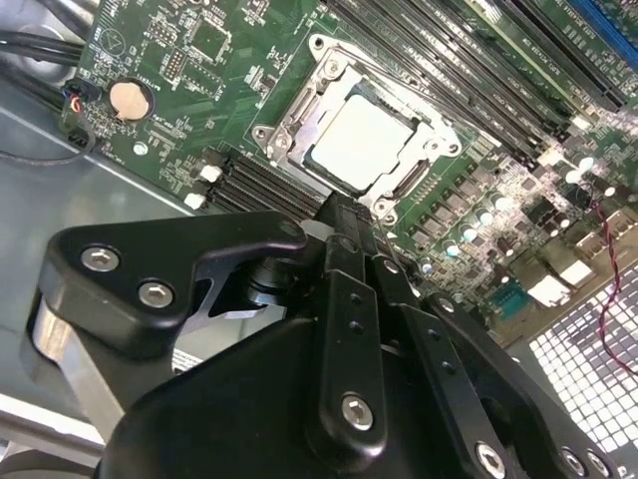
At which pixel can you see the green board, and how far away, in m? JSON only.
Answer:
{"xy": [170, 70], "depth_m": 0.206}

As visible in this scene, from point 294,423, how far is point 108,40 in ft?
0.697

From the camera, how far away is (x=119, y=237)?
3.12 inches

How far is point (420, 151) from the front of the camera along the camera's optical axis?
224 mm

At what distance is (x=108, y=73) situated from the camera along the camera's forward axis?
0.206m

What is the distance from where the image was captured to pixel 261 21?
7.62 inches

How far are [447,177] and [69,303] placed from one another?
21.3cm

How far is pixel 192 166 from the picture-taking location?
9.20 inches

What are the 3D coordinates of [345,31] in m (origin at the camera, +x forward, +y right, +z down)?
(0.195, 0.014, -0.102)

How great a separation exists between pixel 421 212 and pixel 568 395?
13.3 centimetres

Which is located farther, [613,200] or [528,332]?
[528,332]

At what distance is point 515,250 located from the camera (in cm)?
26.4

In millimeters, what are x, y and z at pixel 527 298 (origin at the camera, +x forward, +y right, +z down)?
(270, 145, 43)

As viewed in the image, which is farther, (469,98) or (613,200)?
(613,200)

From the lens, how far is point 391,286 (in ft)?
0.382

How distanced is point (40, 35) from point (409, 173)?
0.700 ft

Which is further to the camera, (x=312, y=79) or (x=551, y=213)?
(x=551, y=213)

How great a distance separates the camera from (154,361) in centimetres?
7.2

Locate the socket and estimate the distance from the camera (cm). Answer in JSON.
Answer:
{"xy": [296, 119], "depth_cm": 21.3}
